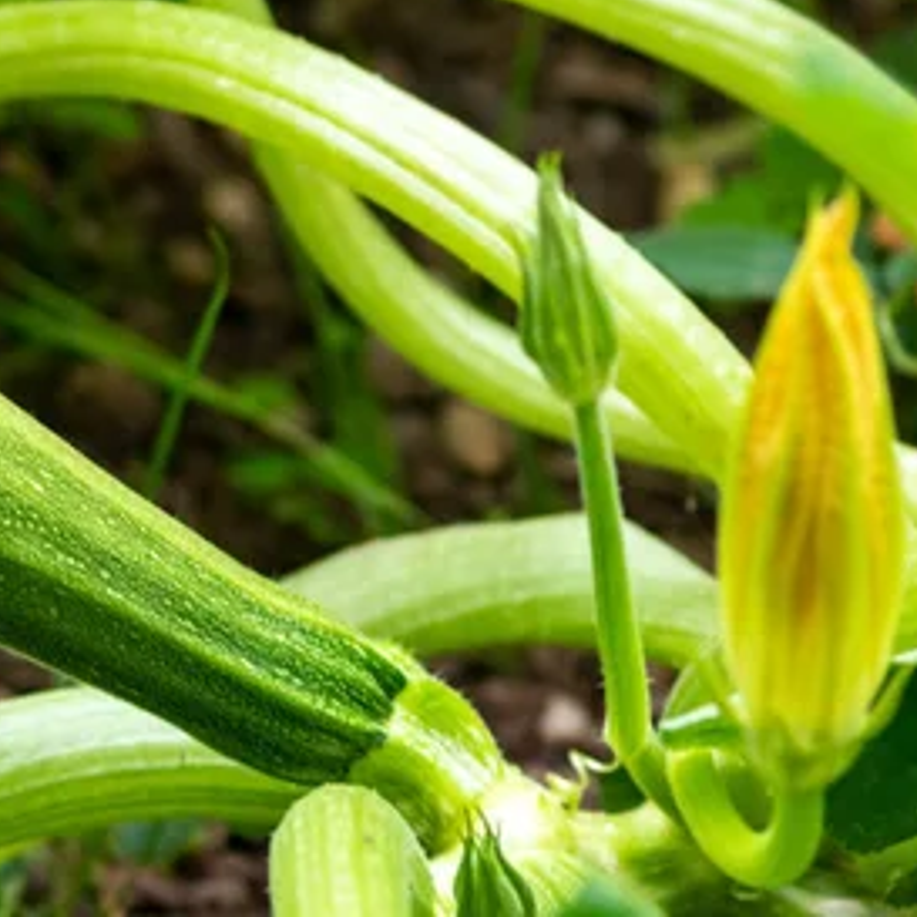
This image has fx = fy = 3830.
What depth would a depth sensor at the camera report for point (142,579)? approximately 65.0 centimetres
How far is point (303,324) from me, looking through this camera? approximately 95.4 centimetres
How much larger is the depth of point (216,38) than that of the unopened flower bud at pixel (814,518)? approximately 18.7 centimetres
Looking at this photo, what's the depth of point (868,495)? approximately 55.2 centimetres
How far is the unopened flower bud at pixel (814,518) located from point (216,38)? approximately 22.3 centimetres
How far from point (303,324) is point (868,495)? approximately 41.1 centimetres
